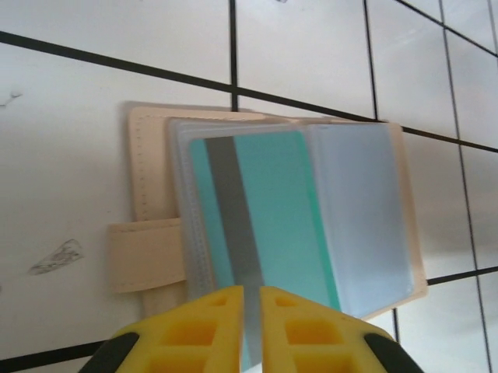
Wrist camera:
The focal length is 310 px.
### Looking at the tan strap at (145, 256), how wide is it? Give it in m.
About 0.024 m.

